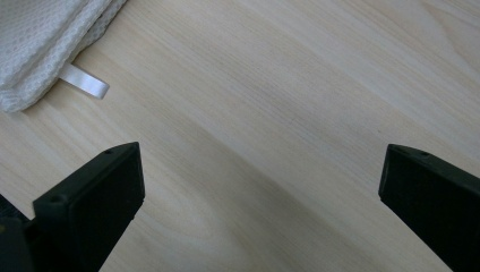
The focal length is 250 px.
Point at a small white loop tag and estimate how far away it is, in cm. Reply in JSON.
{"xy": [85, 82], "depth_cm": 15.5}
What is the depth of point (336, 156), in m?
0.146
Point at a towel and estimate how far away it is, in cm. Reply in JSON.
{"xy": [39, 39], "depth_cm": 15.8}
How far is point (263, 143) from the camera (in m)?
0.149
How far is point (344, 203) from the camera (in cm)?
14.2
